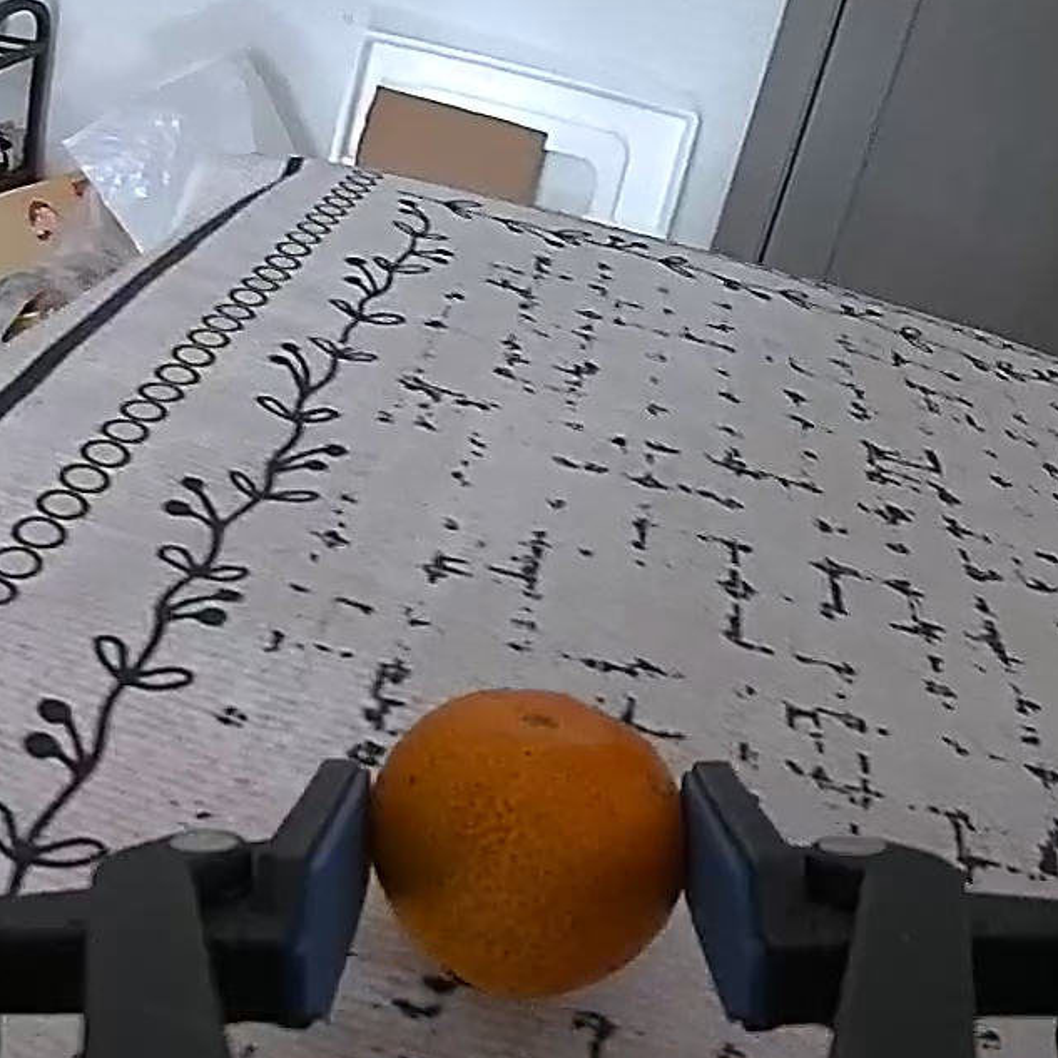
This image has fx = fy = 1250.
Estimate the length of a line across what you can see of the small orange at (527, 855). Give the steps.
Actual span ≈ 3.6 cm
Edges: (527, 692), (527, 996)
Span in pixels = 996 − 692 = 304 px
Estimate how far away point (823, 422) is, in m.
0.36
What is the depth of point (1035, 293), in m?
1.66
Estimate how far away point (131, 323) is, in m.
0.31
